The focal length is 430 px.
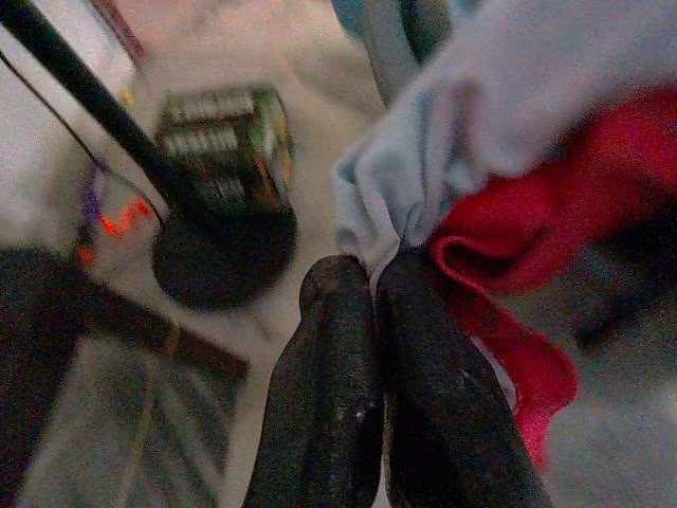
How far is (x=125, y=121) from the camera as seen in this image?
549 mm

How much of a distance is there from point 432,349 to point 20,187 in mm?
993

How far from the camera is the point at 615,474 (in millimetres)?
541

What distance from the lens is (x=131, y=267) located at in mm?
829

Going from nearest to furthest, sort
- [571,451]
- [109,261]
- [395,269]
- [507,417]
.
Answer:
[507,417] < [395,269] < [571,451] < [109,261]

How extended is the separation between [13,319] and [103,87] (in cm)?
32.4

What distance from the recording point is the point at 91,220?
87.6 cm

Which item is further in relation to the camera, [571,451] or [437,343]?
[571,451]

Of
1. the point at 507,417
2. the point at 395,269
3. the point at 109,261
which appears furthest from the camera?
the point at 109,261

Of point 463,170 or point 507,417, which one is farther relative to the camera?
point 463,170

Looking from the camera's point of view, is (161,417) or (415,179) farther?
(161,417)

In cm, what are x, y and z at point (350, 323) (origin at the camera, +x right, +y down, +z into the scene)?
(0.2, 1.1, 6.6)

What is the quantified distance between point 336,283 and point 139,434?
74.4 centimetres

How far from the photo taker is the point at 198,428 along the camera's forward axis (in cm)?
67.0

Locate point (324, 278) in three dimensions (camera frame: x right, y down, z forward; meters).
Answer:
(-0.003, 0.005, 0.078)

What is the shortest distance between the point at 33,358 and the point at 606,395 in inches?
26.21

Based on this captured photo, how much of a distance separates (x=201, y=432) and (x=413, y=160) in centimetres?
69.4

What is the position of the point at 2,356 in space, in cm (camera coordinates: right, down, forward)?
(-23.9, 7.4, 30.0)

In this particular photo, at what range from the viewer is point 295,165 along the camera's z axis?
0.853 metres

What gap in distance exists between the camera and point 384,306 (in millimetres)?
73

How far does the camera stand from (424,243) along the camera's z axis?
0.291ft

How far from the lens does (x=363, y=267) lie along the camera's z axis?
0.083m
